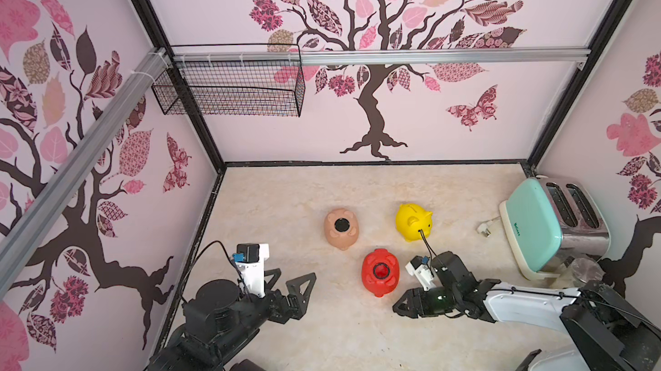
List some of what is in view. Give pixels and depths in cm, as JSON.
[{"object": "black wire basket", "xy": [196, 90], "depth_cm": 122.7}, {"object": "mint green toaster", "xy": [550, 223], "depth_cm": 85.1}]
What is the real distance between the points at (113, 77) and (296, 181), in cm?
58.8
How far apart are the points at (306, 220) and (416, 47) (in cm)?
62.4
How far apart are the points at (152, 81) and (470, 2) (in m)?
0.832
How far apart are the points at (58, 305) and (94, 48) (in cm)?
51.7
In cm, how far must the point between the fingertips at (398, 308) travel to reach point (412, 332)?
7.2
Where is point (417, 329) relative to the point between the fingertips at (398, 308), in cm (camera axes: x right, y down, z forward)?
4.9, 5.6, 0.5
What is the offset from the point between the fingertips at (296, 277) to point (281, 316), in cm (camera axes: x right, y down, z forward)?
-0.6, 4.3, -9.9
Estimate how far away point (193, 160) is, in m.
1.093
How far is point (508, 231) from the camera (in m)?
1.017
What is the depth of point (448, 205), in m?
1.114
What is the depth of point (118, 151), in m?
0.760
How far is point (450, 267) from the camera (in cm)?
70.6
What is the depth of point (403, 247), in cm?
101.6
